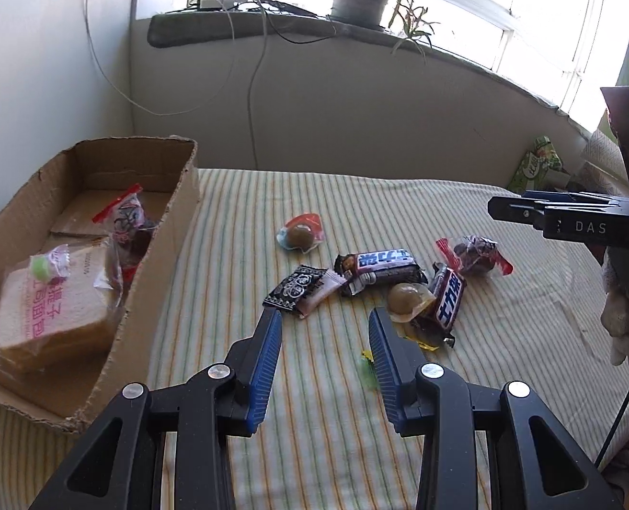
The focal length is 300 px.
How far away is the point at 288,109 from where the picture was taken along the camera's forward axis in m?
0.60

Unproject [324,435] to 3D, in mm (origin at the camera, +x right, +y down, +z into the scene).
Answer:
(5, 107, 151)

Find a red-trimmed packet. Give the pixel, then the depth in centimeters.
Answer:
(128, 218), 19.6 centimeters

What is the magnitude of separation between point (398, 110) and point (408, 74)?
0.10 m

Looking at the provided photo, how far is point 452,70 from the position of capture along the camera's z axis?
56.9cm

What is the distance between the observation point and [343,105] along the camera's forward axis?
60.9 cm

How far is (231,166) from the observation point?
2.216ft

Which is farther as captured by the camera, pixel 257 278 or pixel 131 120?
pixel 131 120

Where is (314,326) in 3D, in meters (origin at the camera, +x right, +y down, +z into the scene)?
(-0.001, 0.051, 0.209)

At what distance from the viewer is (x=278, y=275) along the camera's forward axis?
0.776 ft

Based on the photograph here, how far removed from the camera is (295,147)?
66.6 centimetres

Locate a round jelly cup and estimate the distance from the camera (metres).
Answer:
(407,296), 0.220 metres

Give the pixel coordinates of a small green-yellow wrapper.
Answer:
(367, 367)

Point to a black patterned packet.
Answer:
(300,287)

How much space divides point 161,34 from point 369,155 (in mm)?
581

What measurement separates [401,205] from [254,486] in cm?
31.7

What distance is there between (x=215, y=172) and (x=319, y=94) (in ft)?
1.26

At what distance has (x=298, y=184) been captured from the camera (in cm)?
33.1

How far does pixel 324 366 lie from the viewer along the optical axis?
0.19 m

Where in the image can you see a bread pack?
[53, 310]

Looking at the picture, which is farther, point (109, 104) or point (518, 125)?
point (518, 125)

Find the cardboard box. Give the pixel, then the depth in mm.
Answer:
(158,257), 168 mm

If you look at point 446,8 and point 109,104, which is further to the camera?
point 446,8
